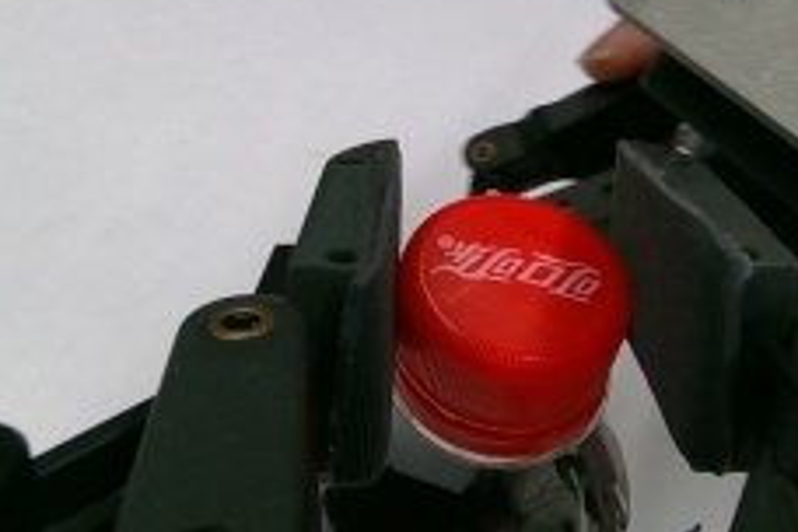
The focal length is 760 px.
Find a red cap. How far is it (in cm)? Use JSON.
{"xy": [512, 295], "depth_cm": 9.5}
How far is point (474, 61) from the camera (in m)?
0.43
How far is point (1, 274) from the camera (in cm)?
29.4
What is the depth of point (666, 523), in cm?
27.0
